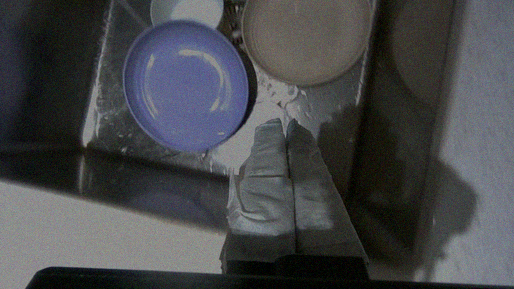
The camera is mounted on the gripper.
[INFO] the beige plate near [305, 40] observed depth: 42.0 cm
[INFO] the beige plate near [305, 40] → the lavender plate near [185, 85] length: 20.5 cm
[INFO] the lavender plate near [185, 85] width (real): 19.4 cm
